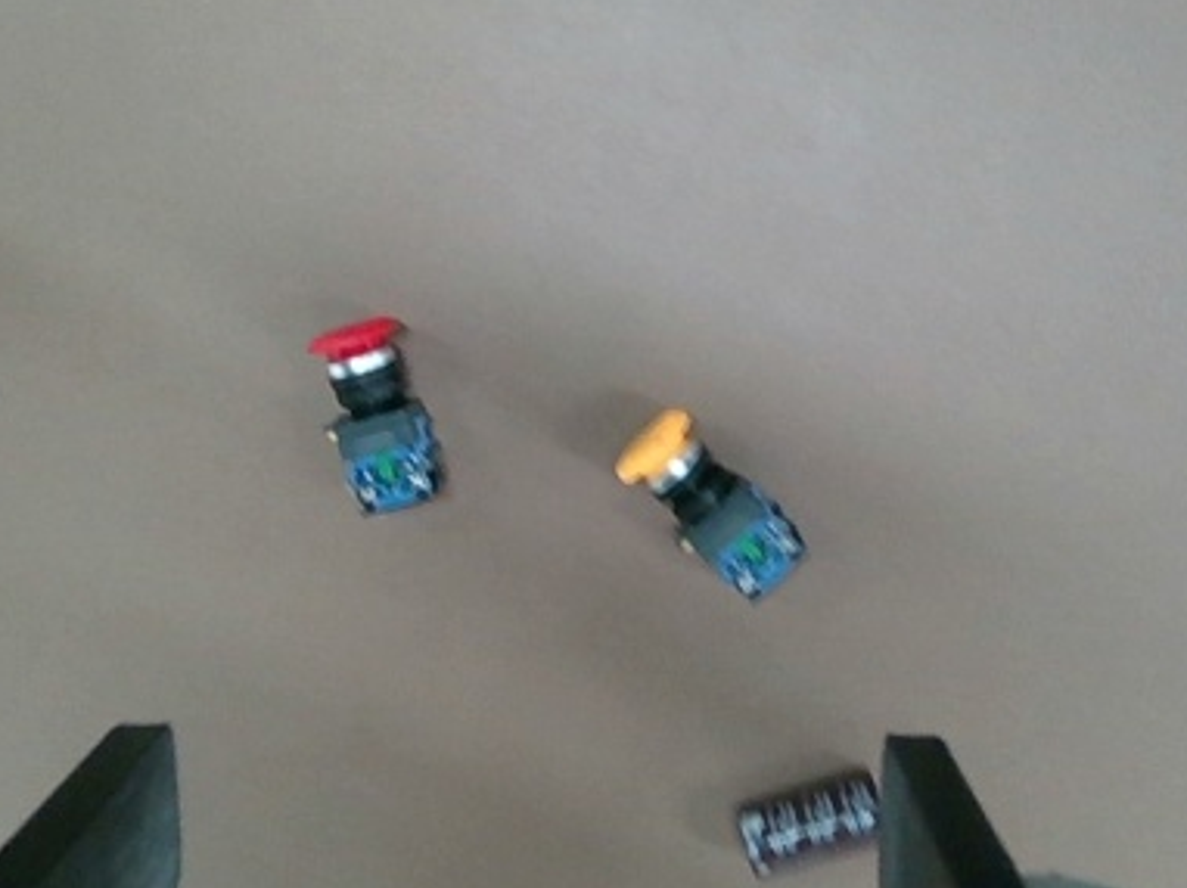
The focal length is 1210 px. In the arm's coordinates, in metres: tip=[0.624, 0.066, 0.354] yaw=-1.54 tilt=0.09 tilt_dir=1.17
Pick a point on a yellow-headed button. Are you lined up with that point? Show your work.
Yellow-headed button: at (663, 439)
Going straight down, the gripper lands at: (652, 401)
Error right in the image ≈ 0.005 m
Error up in the image ≈ -0.012 m
Image right, in the arm's axes = (cos(yaw), sin(yaw)) = (cos(-1.54), sin(-1.54)) = (0.031, -1.000)
Image up, in the arm's axes = (-sin(yaw), cos(yaw)) = (1.000, 0.031)
Move = error right · image right + error up · image up = 0.005 · (0.031, -1.000) + (-0.012) · (1.000, 0.031) = (-0.012, -0.005) m
Target = tip + move = (0.624, 0.066) + (-0.012, -0.005) = (0.612, 0.061) m
Length of the move = √((-0.012)² + (-0.005)²) = 0.013 m
Lined up (within 0.02 m)? 0.013 < 0.02, so yes
